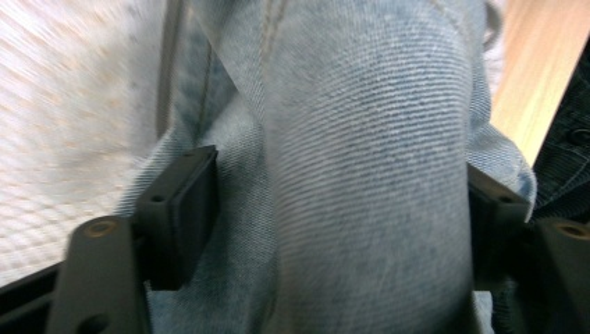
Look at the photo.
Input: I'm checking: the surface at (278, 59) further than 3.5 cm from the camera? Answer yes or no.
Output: Yes.
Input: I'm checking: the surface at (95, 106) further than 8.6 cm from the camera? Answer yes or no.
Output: Yes.
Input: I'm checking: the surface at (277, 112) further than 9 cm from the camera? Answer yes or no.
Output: No.
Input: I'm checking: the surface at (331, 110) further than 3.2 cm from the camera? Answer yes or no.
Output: Yes.
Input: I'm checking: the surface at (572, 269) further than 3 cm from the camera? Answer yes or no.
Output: Yes.
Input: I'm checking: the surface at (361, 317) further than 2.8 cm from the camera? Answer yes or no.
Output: Yes.
